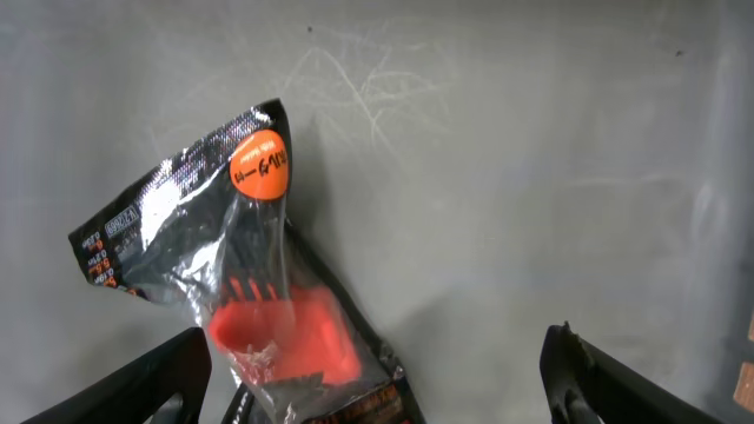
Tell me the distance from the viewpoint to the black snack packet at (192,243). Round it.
approx. 0.10 metres
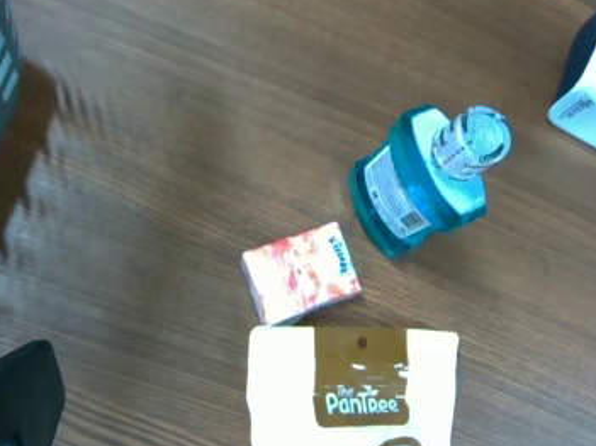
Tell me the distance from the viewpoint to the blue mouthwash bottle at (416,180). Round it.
approx. 0.32 metres
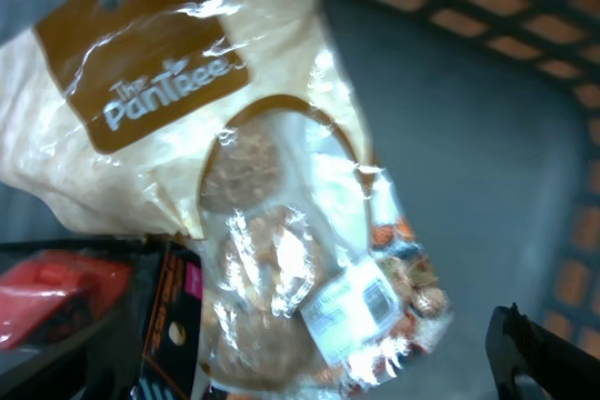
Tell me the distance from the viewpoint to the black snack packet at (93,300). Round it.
approx. 0.15 metres
